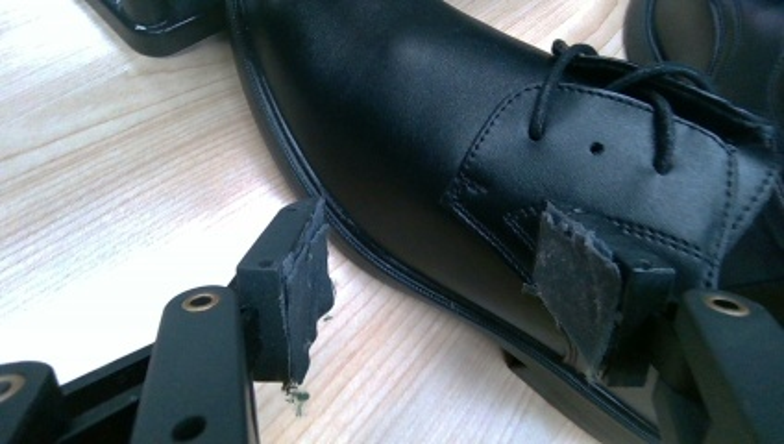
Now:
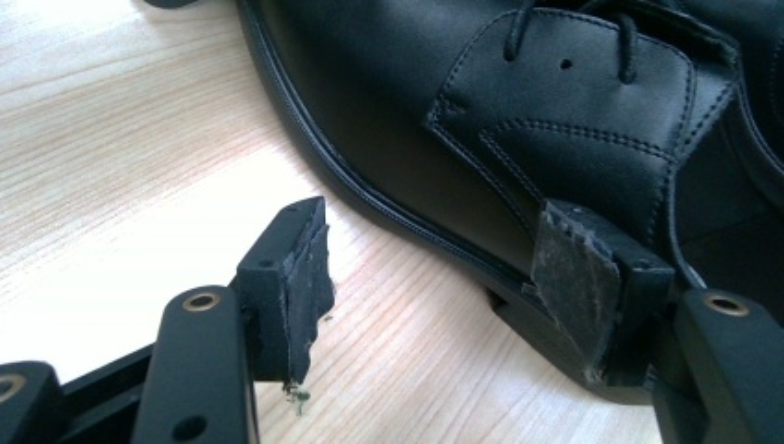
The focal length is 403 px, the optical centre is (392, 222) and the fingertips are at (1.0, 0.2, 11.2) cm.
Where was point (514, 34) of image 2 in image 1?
[540, 112]
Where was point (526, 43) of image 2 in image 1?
[552, 122]
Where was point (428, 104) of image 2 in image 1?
[447, 181]
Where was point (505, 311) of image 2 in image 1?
[521, 369]
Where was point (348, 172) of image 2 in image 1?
[355, 234]
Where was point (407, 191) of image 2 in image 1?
[421, 259]
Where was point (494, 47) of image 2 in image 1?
[518, 124]
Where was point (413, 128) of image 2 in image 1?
[430, 203]
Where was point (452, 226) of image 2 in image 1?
[469, 296]
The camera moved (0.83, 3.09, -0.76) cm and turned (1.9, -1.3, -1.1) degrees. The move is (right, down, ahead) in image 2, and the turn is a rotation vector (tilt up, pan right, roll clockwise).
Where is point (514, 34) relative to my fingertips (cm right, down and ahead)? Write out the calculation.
Match in image 1: (540, 112)
Lens distortion: small
Without the rotation = (540, 112) rotated by (-1.9, 1.3, 1.1) degrees = (551, 128)
Parallax in y = 128 − 34 = 94 px
Pixels from centre = 128 − 222 = -94 px
Depth = (focal length × move down − pixels from centre × move ahead) ÷ parallax = (403 × 3.09 − (-94) × (-0.76)) ÷ 94 = (1245.27 − 71.44) ÷ 94 = 1173.83 ÷ 94 = 12.5 cm
Right of the camera = (x − centre x) × depth ÷ focal length = (514 − 392) × 12.5 ÷ 403 = 3.8 cm
Down from the camera = (y − centre y) × depth ÷ focal length = (34 − 222) × 12.5 ÷ 403 = -5.8 cm
Offset = (right, down, depth) − fingertips = (3.8, -5.8, 12.5) − (1.0, 0.2, 11.2) = (2.8, -6.0, 1.3) cm
Would the fingertips close on that exact spot? no
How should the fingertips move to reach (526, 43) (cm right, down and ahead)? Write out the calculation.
Match in image 1: (552, 122)
Lens distortion: small
Without the rotation = (552, 122) rotated by (-1.9, 1.3, 1.1) degrees = (563, 138)
Parallax in y = 138 − 43 = 95 px
Pixels from centre = 138 − 222 = -84 px
Depth = (focal length × move down − pixels from centre × move ahead) ÷ parallax = (403 × 3.09 − (-84) × (-0.76)) ÷ 95 = (1245.27 − 63.84) ÷ 95 = 1181.43 ÷ 95 = 12.4 cm
Right of the camera = (x − centre x) × depth ÷ focal length = (526 − 392) × 12.4 ÷ 403 = 4.1 cm
Down from the camera = (y − centre y) × depth ÷ focal length = (43 − 222) × 12.4 ÷ 403 = -5.5 cm
Offset = (right, down, depth) − fingertips = (4.1, -5.5, 12.4) − (1.0, 0.2, 11.2) = (3.1, -5.7, 1.2) cm
Would the fingertips close on that exact spot? no
